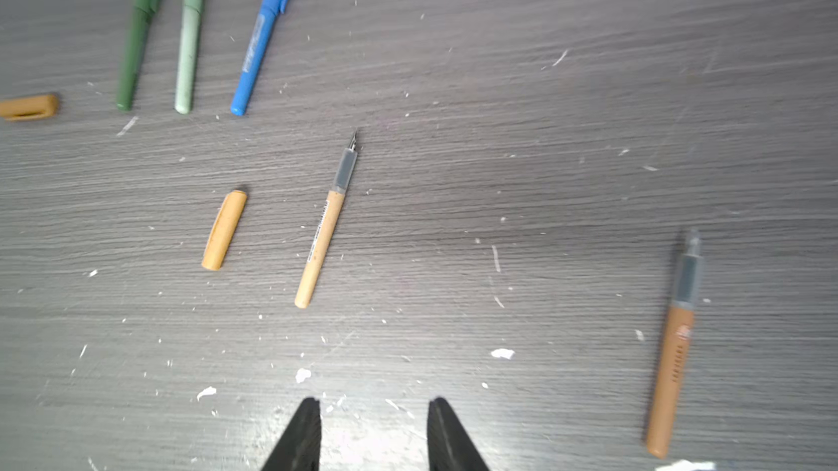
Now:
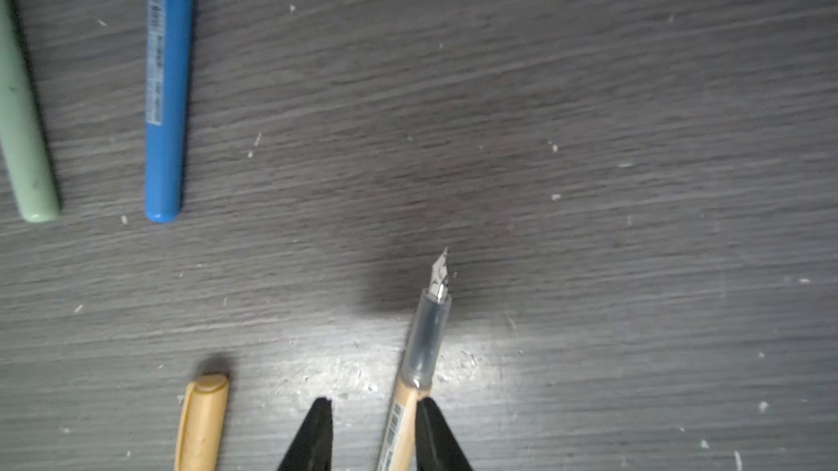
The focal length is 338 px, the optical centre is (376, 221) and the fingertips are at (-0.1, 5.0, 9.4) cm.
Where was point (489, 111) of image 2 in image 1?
[380, 79]
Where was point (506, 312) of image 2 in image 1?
[384, 166]
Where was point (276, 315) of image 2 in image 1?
[277, 165]
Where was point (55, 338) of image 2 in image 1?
[164, 174]
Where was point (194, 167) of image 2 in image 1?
[255, 95]
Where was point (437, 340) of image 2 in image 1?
[348, 170]
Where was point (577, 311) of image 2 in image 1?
[415, 167]
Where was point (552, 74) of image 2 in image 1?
[406, 67]
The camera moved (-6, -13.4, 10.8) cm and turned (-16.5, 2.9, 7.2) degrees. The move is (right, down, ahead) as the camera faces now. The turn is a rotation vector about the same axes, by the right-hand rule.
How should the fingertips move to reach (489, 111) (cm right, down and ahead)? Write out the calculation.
In image 1: (380, 79)
Lens distortion: small, but non-square pixels can throw off triangulation
Depth by eye ≈ 10.5 cm
Right of the camera ≈ 3.5 cm
Down from the camera ≈ -3.2 cm
From the fingertips = (right, down, depth) - fingertips = (3.5, -3.2, 10.5) - (-0.1, 5.0, 9.4) = (3.6, -8.2, 1.1) cm
Between the fingers? no
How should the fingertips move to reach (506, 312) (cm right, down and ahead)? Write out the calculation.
In image 1: (384, 166)
Lens distortion: small
With the camera's turn undone = (384, 166) rotated by (16.5, -2.9, -7.2) degrees = (353, 59)
Disparity in y = 59 - 312 = -253 px
Pixels from centre = 59 - 221 = -162 px
Depth = (focal length · move down - pixels from centre · move ahead) / disparity = (338 · (-13.4) - (-162) · 10.8) / (-253) = (-4529.2 - (-1749.6)) / (-253) = -2779.6 / (-253) = 11.0 cm
Right of the camera ≈ 4.2 cm
Down from the camera ≈ 2.8 cm
From the fingertips = (right, down, depth) - fingertips = (4.2, 2.8, 11.0) - (-0.1, 5.0, 9.4) = (4.3, -2.2, 1.6) cm
Between the fingers? no
